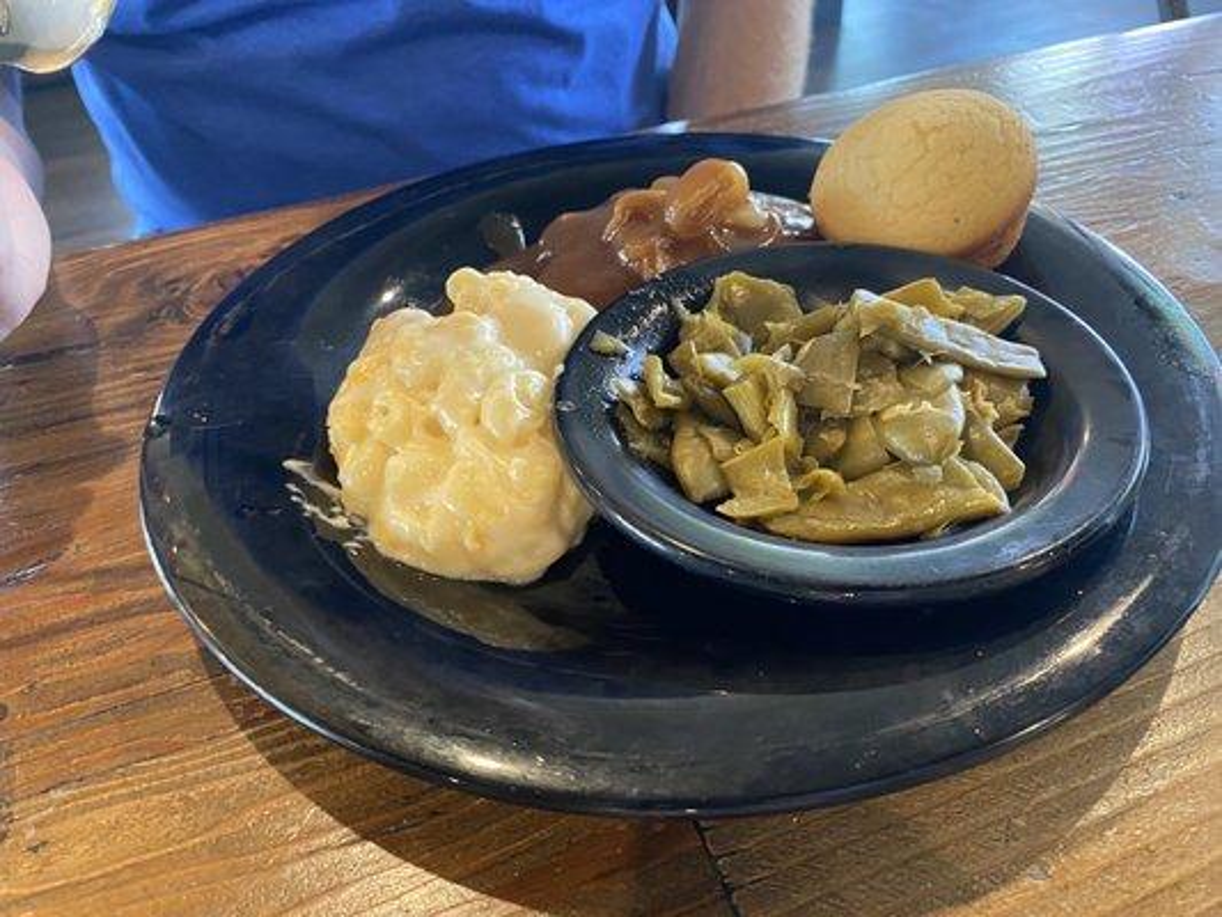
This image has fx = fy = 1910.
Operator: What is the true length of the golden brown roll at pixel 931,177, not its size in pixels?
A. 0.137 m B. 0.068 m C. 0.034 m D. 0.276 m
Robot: B
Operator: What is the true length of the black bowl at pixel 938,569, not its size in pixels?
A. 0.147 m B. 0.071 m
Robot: A
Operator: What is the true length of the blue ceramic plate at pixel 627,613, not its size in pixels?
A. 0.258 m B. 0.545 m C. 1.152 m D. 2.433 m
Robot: A
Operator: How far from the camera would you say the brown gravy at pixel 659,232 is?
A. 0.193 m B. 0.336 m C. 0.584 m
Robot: C
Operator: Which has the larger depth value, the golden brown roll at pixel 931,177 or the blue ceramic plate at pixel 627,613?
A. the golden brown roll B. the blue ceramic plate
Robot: A
